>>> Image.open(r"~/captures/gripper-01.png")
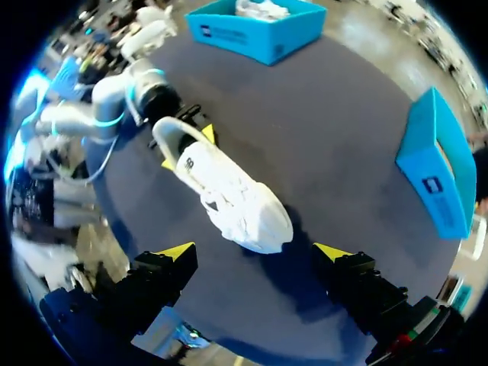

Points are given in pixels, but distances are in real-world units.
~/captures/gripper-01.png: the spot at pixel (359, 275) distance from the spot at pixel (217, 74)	48.4 cm
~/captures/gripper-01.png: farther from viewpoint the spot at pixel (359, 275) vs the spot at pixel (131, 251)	the spot at pixel (131, 251)
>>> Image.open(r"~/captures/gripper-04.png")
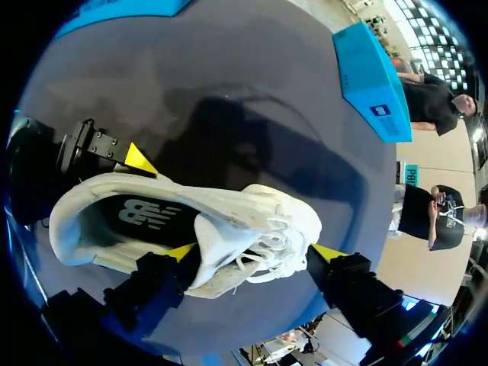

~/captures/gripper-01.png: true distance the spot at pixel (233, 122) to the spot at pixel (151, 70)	27.4 cm
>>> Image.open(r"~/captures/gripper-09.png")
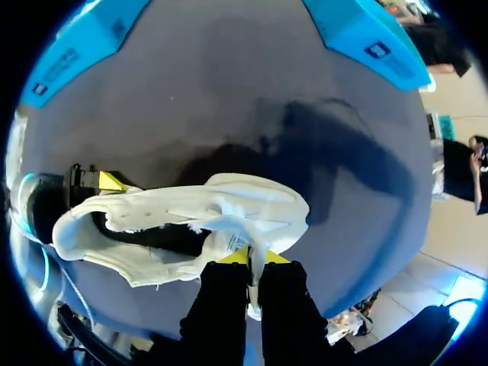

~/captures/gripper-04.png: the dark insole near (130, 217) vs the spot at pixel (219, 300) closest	the dark insole near (130, 217)
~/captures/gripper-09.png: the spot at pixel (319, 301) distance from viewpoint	25.9 cm
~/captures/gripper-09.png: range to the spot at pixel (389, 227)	28.8 cm
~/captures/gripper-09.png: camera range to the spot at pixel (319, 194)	22.8 cm
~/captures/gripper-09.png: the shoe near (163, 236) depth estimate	18.3 cm
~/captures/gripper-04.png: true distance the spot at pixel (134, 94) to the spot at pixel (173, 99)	5.4 cm
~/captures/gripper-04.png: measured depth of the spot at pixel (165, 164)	16.0 cm
